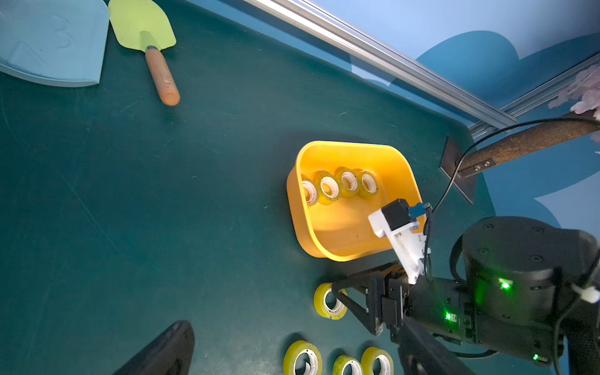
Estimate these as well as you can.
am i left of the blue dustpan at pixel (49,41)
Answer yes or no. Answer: No
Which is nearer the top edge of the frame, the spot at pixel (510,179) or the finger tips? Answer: The spot at pixel (510,179)
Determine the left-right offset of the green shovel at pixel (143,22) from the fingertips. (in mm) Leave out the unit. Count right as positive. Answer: -213
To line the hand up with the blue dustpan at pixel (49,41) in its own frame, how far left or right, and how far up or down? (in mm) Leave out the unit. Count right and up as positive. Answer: (-282, 131)
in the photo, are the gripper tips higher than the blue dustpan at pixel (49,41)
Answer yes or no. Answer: No
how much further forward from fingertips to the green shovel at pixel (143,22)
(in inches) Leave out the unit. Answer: 11.9
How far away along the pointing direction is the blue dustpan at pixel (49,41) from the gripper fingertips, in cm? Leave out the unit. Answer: 22.9
